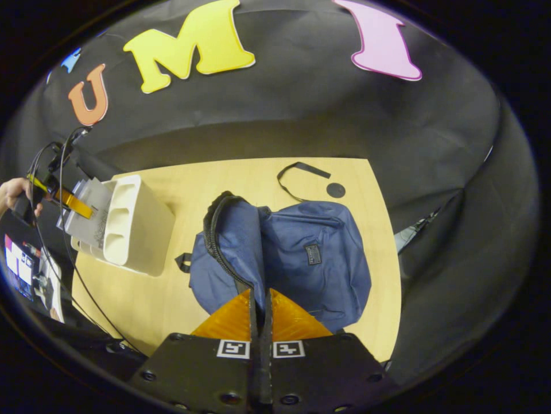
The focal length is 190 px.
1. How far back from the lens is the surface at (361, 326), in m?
Approximately 0.294 metres.
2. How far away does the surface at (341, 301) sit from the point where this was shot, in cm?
About 30.6 centimetres from the camera.
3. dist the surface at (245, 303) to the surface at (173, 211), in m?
I'd say 0.489 metres.
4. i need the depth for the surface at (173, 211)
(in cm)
Its depth is about 50.2 centimetres.
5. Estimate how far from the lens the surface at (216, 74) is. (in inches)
Roughly 12.5 inches from the viewpoint.
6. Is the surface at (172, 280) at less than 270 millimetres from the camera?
no
